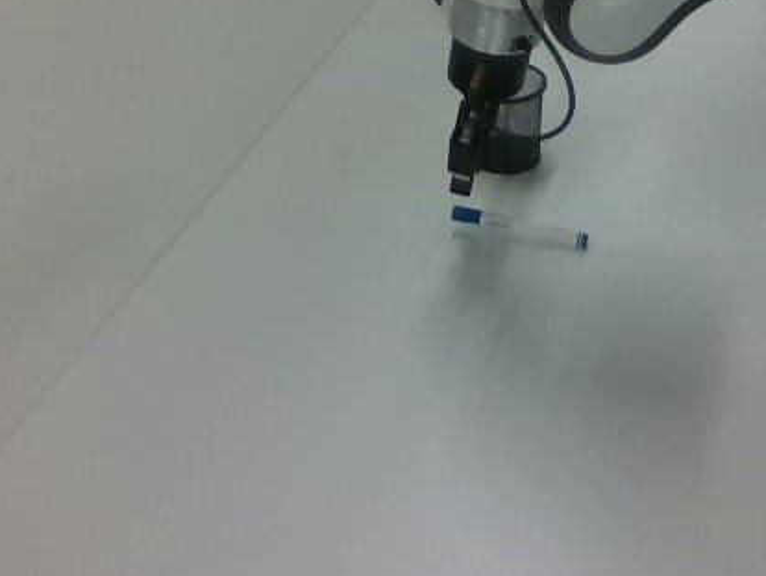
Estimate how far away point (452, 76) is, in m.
1.044
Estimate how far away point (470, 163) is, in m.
1.060
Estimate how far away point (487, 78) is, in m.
1.021
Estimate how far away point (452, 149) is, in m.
1.047
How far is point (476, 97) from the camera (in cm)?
103.5
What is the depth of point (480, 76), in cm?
102.0
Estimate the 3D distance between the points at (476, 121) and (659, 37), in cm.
22.2
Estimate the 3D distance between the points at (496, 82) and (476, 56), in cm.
3.1
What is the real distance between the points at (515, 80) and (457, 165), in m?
0.103
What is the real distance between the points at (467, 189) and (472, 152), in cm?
8.9
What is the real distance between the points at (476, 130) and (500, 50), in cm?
9.5
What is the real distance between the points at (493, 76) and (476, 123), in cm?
5.3
